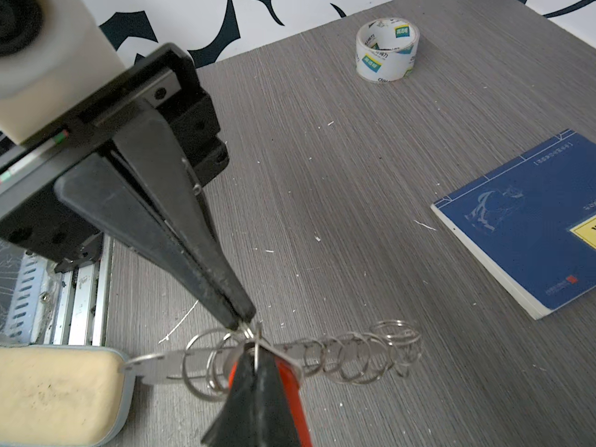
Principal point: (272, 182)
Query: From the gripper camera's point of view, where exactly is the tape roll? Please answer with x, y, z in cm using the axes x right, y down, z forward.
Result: (21.4, -23.1, 50.1)
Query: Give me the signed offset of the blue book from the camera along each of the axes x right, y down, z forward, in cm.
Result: (30.5, 2.0, 30.3)
